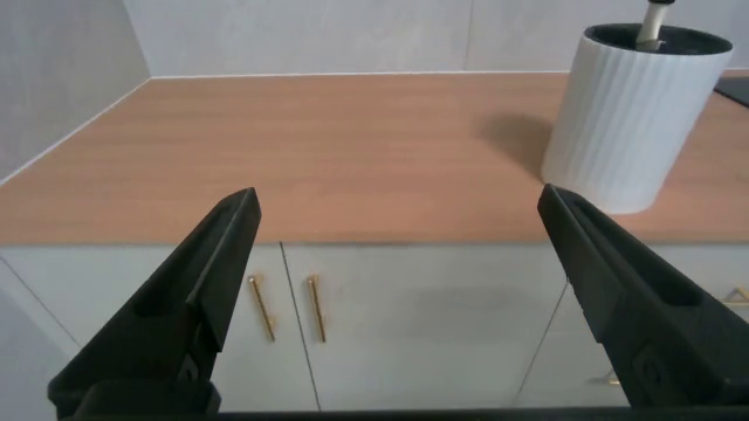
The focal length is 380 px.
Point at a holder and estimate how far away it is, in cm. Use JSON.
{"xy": [629, 117], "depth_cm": 42.6}
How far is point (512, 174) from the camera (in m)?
0.569
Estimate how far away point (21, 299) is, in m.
0.597
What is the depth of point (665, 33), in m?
0.454
